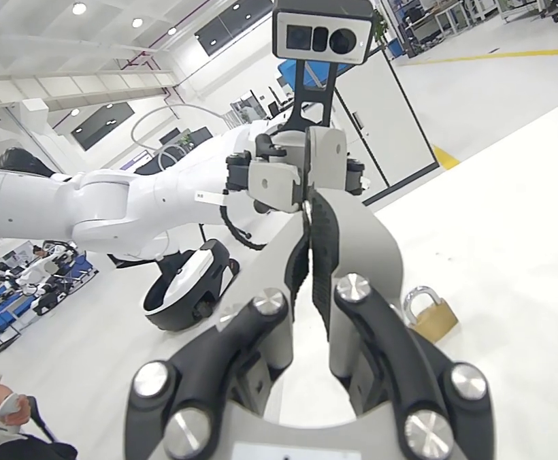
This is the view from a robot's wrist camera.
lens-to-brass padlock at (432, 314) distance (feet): 1.0
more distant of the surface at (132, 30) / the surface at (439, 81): surface at (132, 30)
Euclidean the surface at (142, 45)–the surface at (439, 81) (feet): 17.0
